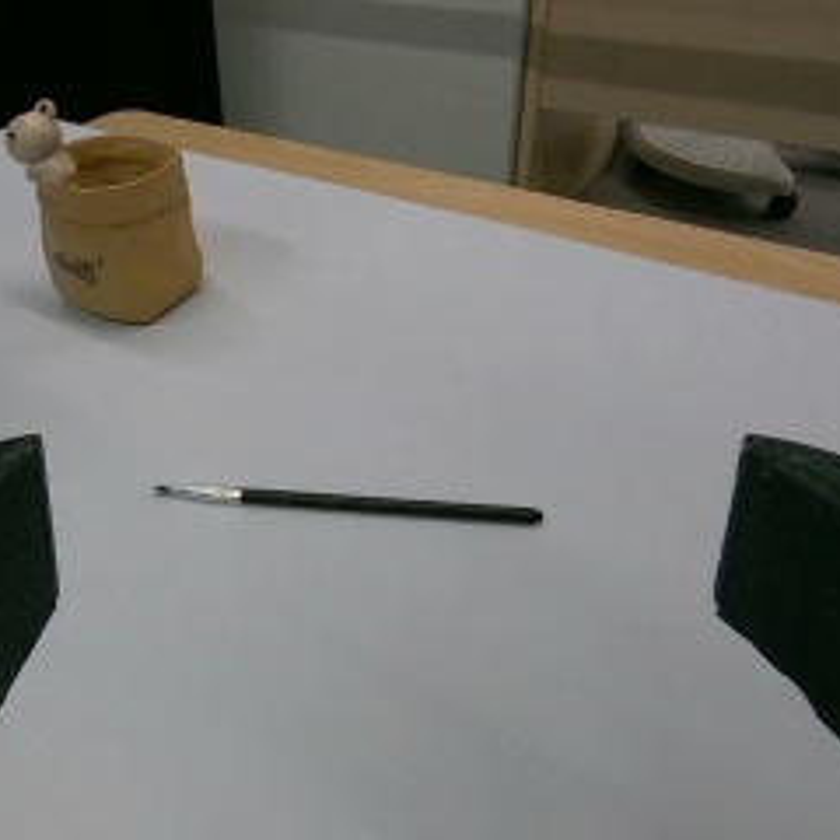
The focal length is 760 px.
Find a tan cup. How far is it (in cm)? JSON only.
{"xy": [120, 243], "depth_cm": 37.4}
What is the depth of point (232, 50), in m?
1.64
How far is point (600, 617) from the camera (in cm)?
24.9
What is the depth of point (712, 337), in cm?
36.2
